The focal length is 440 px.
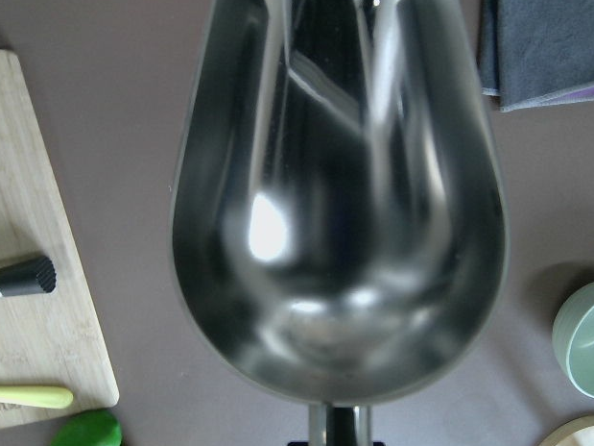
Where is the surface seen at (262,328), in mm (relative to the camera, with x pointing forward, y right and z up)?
(148, -12, -35)

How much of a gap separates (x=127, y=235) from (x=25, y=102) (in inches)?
5.25

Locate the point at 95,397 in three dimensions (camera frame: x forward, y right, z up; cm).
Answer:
(42.3, -19.3, -16.7)

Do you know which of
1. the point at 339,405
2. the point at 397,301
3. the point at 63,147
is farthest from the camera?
the point at 63,147

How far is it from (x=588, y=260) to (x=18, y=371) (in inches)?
23.11

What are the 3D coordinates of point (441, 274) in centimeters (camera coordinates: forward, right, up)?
(15.9, 5.2, -1.8)

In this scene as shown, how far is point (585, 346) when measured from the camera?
0.490 meters

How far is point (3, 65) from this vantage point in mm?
338

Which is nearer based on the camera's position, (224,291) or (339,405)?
(339,405)

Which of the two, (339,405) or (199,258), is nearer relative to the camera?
(339,405)

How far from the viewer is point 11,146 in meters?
0.355

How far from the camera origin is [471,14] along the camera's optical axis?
39.4 cm

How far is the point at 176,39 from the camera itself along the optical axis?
366 mm

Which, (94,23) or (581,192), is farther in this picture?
(581,192)

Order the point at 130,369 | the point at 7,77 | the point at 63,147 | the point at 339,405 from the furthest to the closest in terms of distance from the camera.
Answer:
1. the point at 130,369
2. the point at 63,147
3. the point at 7,77
4. the point at 339,405

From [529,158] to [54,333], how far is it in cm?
48.0

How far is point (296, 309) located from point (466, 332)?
6.1cm

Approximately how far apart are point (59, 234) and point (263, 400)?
0.858ft

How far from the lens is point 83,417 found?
16.61 inches

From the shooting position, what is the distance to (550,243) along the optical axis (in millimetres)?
472

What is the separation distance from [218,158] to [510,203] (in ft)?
1.225

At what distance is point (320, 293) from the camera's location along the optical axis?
151 millimetres

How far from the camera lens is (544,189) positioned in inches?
17.84
